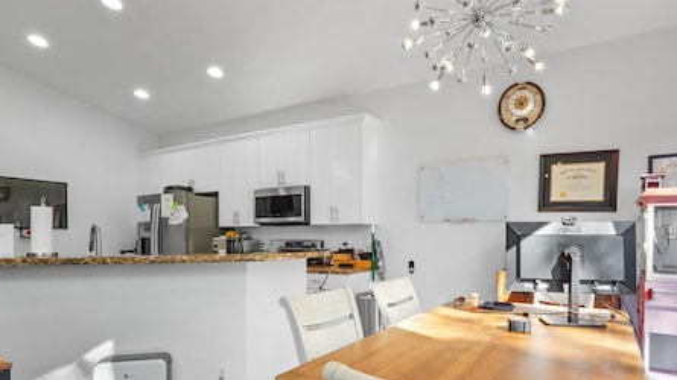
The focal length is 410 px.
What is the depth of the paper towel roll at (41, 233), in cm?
234.4
